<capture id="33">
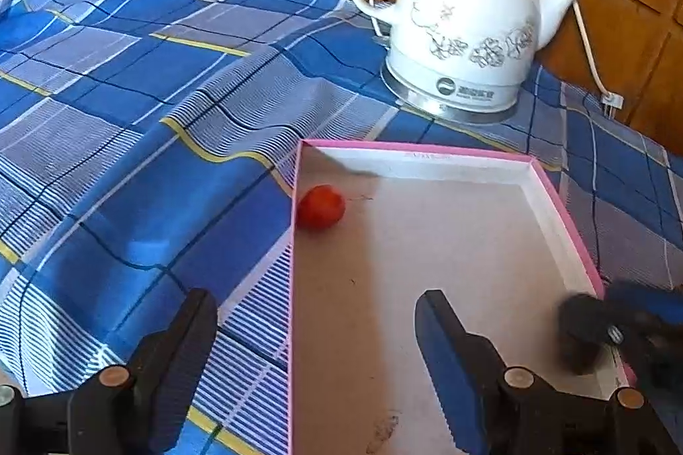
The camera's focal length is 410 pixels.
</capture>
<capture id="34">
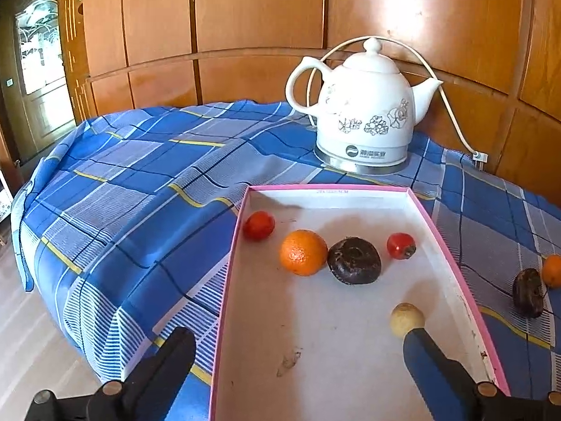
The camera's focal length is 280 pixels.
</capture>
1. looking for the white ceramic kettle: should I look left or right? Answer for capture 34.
right
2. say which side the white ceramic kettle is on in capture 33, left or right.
right
